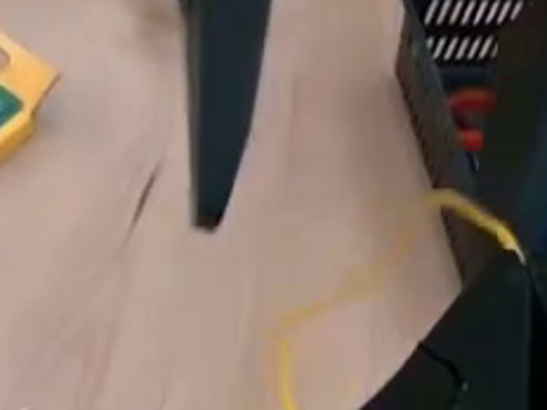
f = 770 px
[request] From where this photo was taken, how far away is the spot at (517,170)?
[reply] 0.133 meters
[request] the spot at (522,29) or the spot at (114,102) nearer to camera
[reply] the spot at (522,29)
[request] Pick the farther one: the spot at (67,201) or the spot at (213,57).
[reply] the spot at (67,201)
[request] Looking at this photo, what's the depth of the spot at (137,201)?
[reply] 0.322 meters
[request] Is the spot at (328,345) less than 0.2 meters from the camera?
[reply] no
